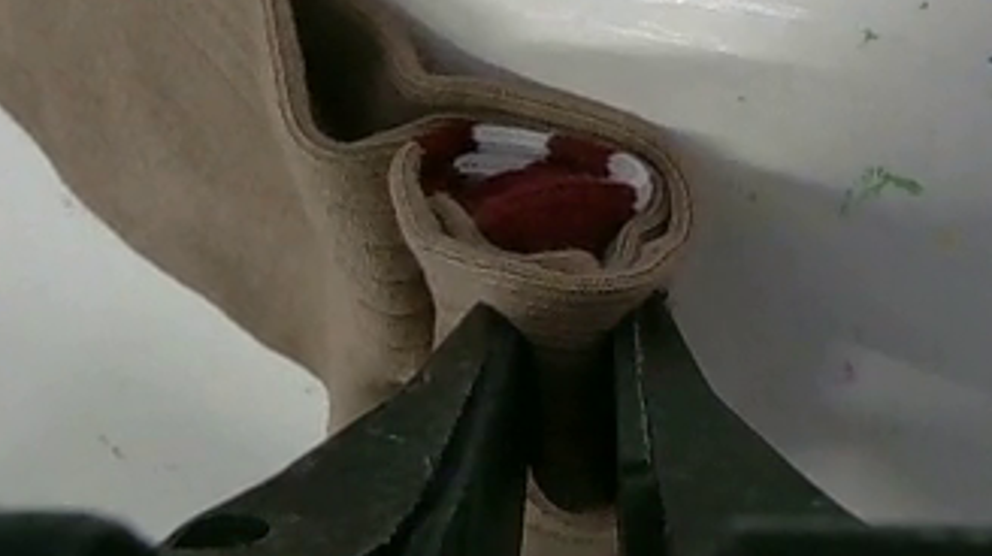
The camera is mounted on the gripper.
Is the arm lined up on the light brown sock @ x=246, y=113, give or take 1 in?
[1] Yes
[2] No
[2] No

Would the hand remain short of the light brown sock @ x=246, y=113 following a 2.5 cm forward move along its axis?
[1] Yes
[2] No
[1] Yes

